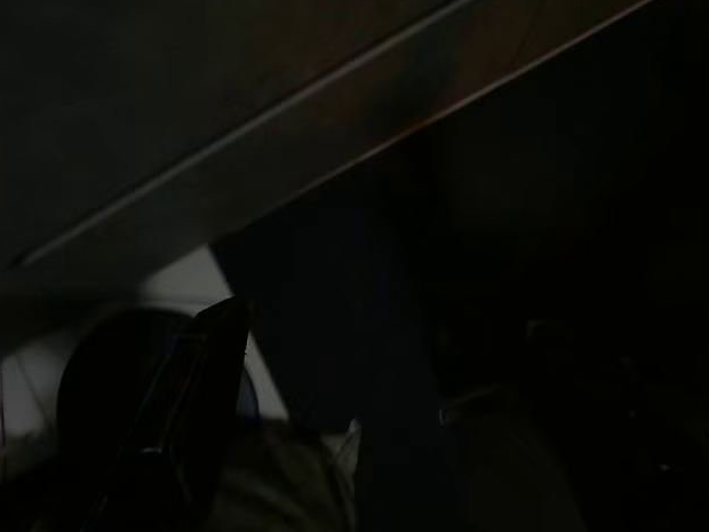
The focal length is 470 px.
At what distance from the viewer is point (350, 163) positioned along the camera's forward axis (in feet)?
2.019

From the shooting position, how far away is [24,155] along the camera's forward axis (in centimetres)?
23.8

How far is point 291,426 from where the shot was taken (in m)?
0.632

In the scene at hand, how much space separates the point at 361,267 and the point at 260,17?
422mm

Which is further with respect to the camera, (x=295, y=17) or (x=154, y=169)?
(x=154, y=169)

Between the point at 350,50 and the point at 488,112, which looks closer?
the point at 350,50

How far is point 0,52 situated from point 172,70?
7.4cm

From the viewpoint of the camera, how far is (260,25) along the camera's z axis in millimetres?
235

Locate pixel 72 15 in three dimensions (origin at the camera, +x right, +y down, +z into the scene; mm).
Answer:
(-108, -96, 175)

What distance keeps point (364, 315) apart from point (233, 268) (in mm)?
192

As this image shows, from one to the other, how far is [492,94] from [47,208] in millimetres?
533

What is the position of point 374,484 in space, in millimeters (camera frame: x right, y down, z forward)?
(27, 293, 622)

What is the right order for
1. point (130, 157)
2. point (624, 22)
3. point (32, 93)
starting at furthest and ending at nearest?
point (624, 22), point (130, 157), point (32, 93)

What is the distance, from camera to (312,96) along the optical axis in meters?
0.339

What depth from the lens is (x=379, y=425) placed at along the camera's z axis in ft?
2.041

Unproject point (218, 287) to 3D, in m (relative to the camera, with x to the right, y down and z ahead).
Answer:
(-0.189, 0.030, 0.645)

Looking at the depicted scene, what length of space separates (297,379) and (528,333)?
1.847 feet

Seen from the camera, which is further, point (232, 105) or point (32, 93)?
point (232, 105)

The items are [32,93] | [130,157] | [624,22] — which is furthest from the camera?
[624,22]

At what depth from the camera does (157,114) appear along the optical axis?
263 mm

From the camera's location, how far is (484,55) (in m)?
0.459

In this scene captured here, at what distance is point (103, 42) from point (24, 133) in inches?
2.67

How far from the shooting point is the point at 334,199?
628 millimetres
